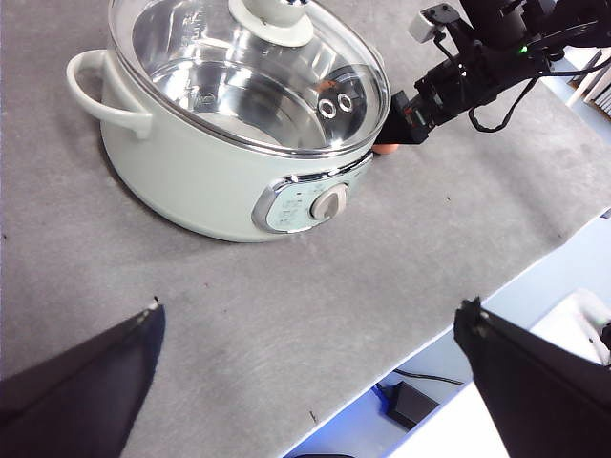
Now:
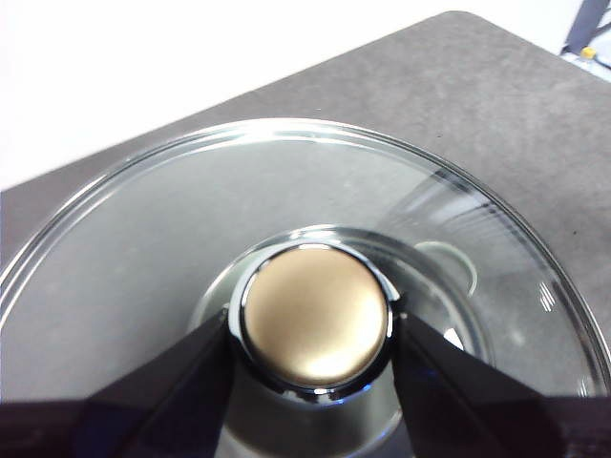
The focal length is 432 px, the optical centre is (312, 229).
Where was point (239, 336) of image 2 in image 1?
moved
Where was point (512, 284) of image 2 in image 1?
out of view
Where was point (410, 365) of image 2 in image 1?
on the gripper
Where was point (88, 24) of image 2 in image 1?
out of view
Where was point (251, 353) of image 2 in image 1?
moved
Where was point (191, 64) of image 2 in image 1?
out of view
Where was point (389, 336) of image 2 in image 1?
moved
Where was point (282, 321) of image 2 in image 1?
out of view
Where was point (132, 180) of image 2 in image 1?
out of view
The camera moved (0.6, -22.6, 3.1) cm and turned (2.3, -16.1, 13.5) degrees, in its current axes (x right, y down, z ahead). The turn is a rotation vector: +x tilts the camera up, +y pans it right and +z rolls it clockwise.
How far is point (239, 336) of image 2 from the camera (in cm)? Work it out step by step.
In image 1: it moved, so can't triangulate
Depth ≈ 10.3 cm
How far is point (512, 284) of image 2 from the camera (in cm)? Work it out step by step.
In image 1: out of view, so can't triangulate
Depth ≈ 17.6 cm
